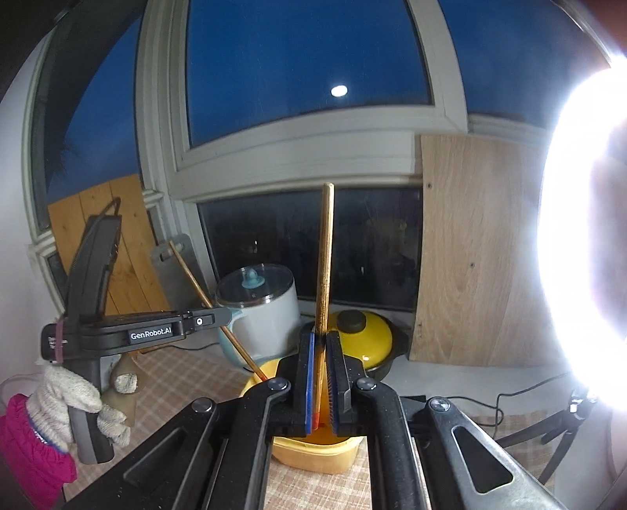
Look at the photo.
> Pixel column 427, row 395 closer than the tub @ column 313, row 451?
No.
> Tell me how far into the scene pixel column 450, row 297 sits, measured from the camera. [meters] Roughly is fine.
It's roughly 0.37 meters from the lens.
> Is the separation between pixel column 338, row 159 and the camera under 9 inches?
No.
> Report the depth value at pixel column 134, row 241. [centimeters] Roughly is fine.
Roughly 48 centimeters.
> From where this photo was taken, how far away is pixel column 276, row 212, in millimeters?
Roughly 560 millimeters.
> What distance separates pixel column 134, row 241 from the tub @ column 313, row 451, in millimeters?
~603 millimeters
